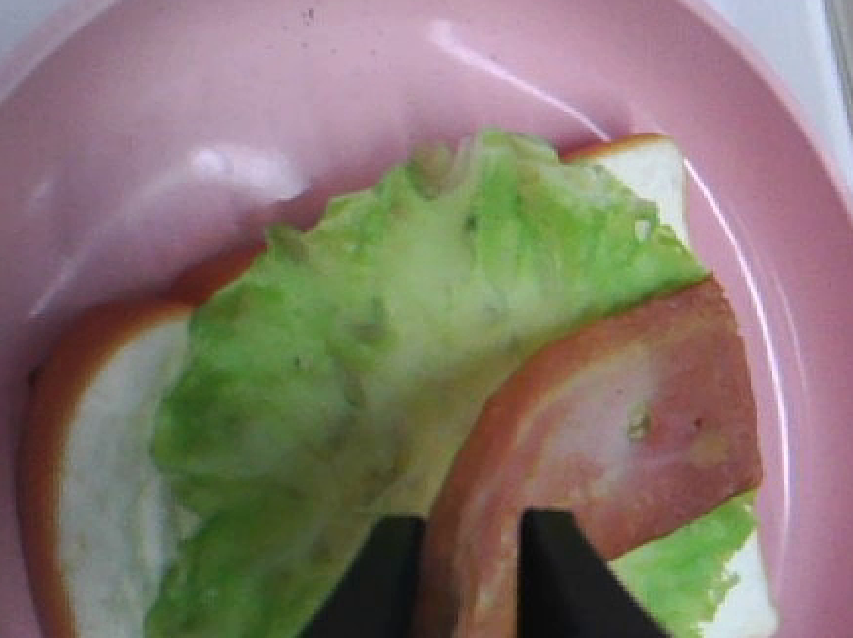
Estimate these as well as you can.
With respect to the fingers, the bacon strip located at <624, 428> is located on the right.
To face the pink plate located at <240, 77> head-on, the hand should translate 3.6 centimetres left and 5.5 centimetres up.
